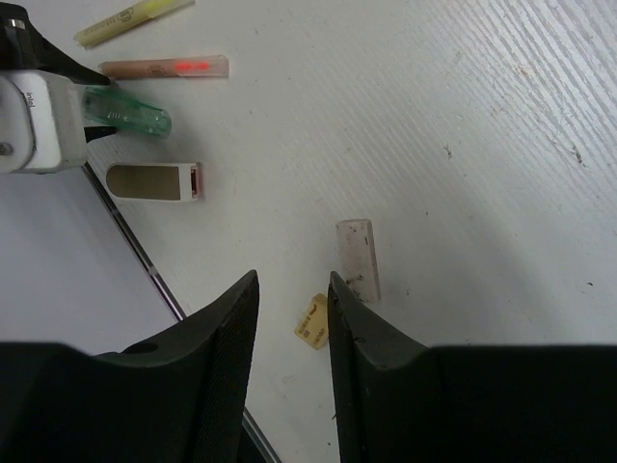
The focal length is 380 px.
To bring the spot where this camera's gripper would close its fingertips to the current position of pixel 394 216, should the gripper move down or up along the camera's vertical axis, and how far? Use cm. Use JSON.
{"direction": "up", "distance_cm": 2.9}

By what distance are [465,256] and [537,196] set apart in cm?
4.9

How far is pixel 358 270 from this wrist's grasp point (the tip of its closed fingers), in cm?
9.6

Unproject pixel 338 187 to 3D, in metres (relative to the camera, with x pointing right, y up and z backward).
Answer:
(0.019, 0.032, -0.243)

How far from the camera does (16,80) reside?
14.9cm

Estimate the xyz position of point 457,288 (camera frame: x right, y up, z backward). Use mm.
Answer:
(89, -31, -225)

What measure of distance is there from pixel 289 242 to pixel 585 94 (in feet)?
0.61

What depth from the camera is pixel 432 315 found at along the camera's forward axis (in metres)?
0.23

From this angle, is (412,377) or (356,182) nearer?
(412,377)

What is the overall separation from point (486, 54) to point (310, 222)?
139 mm

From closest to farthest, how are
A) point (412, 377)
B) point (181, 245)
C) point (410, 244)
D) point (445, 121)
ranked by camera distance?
point (412, 377)
point (445, 121)
point (410, 244)
point (181, 245)

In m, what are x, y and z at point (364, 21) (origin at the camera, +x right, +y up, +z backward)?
(0.032, 0.123, -0.214)

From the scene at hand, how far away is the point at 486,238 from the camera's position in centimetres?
21.2

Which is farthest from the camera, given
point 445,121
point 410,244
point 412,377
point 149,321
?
point 149,321

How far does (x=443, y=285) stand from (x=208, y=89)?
20.7 centimetres

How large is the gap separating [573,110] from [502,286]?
98 mm

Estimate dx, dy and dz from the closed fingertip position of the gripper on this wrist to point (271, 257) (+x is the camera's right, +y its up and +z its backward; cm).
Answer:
(-2.1, 0.2, -12.7)

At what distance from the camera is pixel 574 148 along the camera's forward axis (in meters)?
0.19

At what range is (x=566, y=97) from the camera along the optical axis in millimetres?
183

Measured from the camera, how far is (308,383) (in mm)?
288

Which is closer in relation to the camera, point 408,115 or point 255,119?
point 408,115

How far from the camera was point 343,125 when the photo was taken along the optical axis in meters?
0.23

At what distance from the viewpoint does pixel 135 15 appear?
269 millimetres

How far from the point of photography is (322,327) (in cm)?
25.6

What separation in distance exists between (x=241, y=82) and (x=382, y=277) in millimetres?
161

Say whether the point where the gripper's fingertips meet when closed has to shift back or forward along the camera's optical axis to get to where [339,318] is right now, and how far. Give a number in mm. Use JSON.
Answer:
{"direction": "back", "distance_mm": 51}

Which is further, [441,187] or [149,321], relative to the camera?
[149,321]
